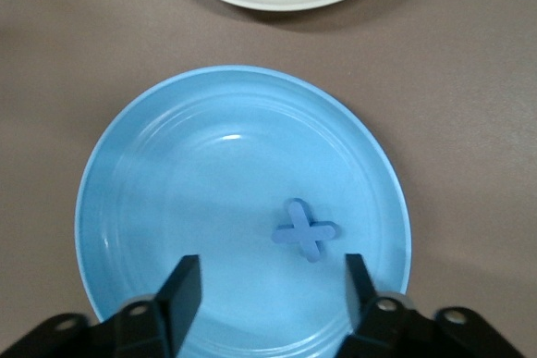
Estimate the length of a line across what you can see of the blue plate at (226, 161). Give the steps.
Actual size ≈ 21.0 cm
Opposite edges: (77, 211), (407, 211)
Size in pixels = 407 − 77 = 330 px
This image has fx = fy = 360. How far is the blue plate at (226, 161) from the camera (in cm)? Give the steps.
Distance = focal length × actual size ÷ size in pixels = 360 × 21.0 ÷ 330 = 22.9 cm
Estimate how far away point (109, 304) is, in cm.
23.5
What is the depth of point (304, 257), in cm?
22.9
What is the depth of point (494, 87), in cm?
21.0
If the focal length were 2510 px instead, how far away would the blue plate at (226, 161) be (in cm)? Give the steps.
Distance = focal length × actual size ÷ size in pixels = 2510 × 21.0 ÷ 330 = 159.7 cm
